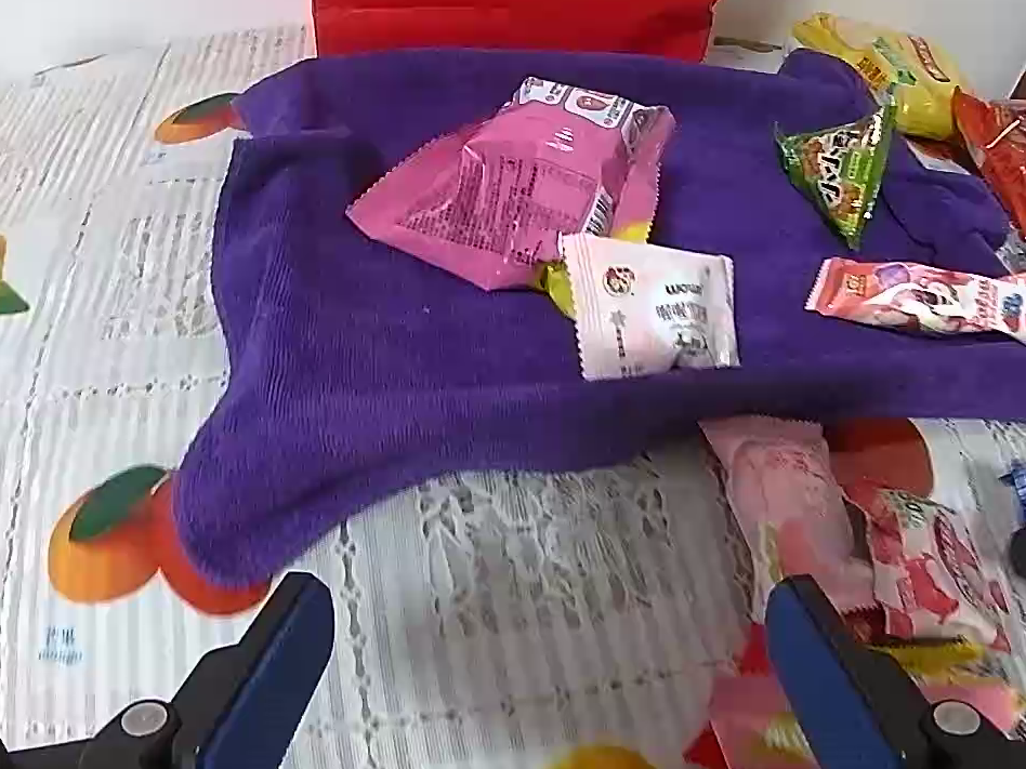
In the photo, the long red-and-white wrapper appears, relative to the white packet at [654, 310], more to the right.
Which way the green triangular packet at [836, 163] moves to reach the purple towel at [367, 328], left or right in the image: left.
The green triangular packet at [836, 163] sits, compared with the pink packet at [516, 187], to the right in the photo.
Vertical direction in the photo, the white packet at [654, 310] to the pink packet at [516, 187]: up.
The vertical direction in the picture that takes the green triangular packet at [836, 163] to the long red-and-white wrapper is down.
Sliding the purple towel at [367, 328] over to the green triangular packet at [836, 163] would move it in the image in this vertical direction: up.
